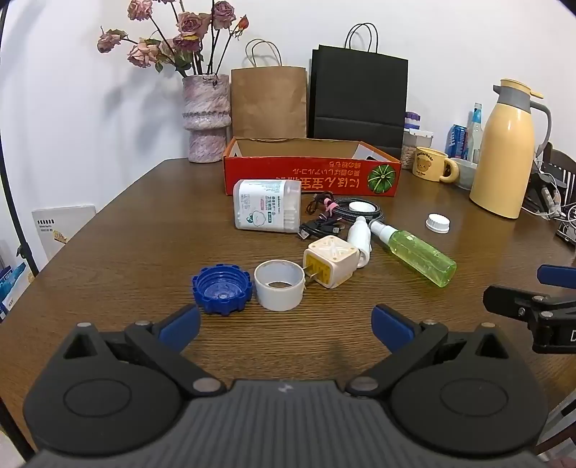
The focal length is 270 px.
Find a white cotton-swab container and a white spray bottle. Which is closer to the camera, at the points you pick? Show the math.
White cotton-swab container: pixel (266, 205), depth: about 32.8 cm
White spray bottle: pixel (360, 239), depth: about 29.1 cm
Compare the depths: 29.1 < 32.8
Answer: white spray bottle
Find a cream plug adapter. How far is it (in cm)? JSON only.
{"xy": [329, 264], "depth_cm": 24.4}
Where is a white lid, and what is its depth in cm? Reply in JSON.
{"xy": [437, 223], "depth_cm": 37.3}
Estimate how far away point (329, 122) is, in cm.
64.5
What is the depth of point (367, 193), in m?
0.493
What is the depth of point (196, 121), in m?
0.608
